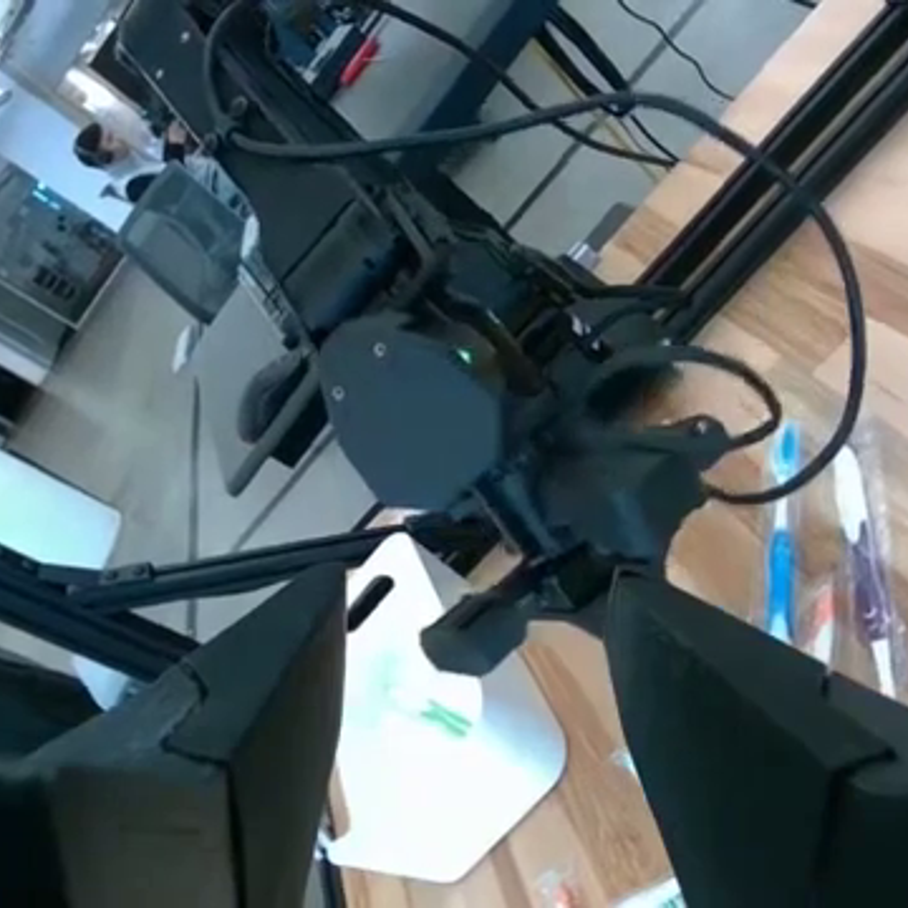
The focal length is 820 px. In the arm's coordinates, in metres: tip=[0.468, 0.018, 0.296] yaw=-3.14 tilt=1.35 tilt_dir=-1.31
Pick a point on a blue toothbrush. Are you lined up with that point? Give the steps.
Blue toothbrush: pixel (785, 452)
Going straight down, the gripper lands: right of the image
Error right in the image ~ -0.023 m
Error up in the image ~ 0.283 m
Image right, in the arm's axes = (cos(yaw), sin(yaw)) = (cos(-3.14), sin(-3.14)) = (-1.000, -0.002)
Image up, in the arm's axes = (-sin(yaw), cos(yaw)) = (0.002, -1.000)
Move = error right * image right + error up * image up = -0.023 * (-1.000, -0.002) + 0.283 * (0.002, -1.000) = (0.024, -0.283) m
New position = tip + move = (0.468, 0.018) + (0.024, -0.283) = (0.492, -0.265) m
Length of the move = sqrt(0.024**2 + (-0.283)**2) = 0.284 m
Lined up (within 0.02 m)? 0.284 >= 0.02, so no
